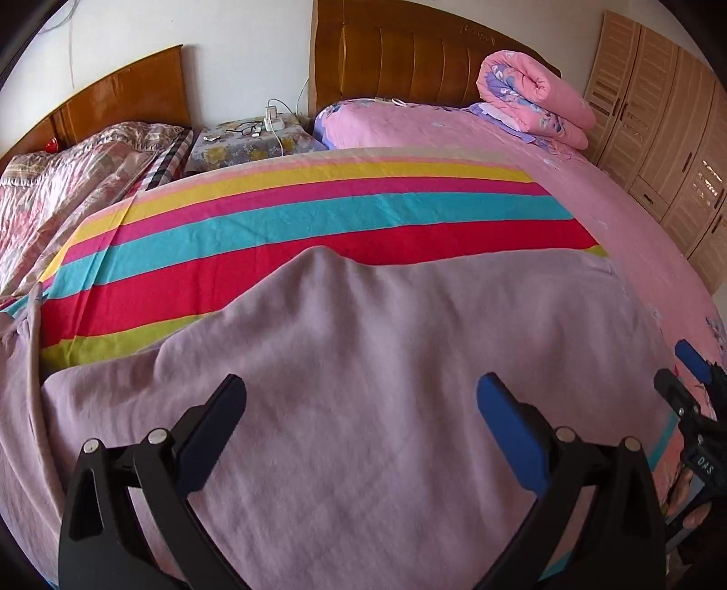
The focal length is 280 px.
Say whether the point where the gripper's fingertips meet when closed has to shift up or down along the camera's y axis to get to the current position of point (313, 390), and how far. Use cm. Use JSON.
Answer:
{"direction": "down", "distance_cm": 2.2}

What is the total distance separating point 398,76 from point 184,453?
1520 millimetres

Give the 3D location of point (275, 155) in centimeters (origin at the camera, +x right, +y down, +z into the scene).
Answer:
(-34.7, -57.3, 97.9)

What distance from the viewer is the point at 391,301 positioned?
21.0 cm

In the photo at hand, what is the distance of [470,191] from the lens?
351 mm

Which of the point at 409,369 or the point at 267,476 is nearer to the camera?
the point at 267,476

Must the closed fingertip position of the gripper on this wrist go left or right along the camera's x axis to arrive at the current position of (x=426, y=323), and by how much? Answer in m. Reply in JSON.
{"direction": "right", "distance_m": 0.048}

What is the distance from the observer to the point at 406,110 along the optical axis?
1.00 metres

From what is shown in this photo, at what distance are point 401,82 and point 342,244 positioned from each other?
132.5 cm

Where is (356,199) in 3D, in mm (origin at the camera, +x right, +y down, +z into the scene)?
(-7, -112, 306)

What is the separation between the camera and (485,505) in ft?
0.41

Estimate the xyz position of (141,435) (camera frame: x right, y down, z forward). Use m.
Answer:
(-0.150, 0.093, 0.129)

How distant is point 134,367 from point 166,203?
241mm

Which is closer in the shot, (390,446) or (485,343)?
(390,446)

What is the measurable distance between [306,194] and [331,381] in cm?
22.1

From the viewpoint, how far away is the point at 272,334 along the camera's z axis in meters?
0.19

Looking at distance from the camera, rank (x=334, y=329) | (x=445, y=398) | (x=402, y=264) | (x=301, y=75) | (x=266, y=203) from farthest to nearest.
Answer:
(x=301, y=75) > (x=266, y=203) > (x=402, y=264) > (x=334, y=329) > (x=445, y=398)

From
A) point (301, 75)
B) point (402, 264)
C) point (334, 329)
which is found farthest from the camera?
point (301, 75)

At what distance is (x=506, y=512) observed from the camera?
0.12m

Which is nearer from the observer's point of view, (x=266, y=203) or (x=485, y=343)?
(x=485, y=343)

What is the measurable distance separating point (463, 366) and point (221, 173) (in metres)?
0.38

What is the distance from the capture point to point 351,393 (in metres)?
0.17

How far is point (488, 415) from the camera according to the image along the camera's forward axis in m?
0.10

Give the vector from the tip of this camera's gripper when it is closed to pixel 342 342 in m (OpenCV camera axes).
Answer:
(-0.013, -0.005, 0.057)

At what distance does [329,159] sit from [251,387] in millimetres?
328

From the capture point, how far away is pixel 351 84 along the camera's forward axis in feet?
3.39

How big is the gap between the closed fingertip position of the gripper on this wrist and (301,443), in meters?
0.06
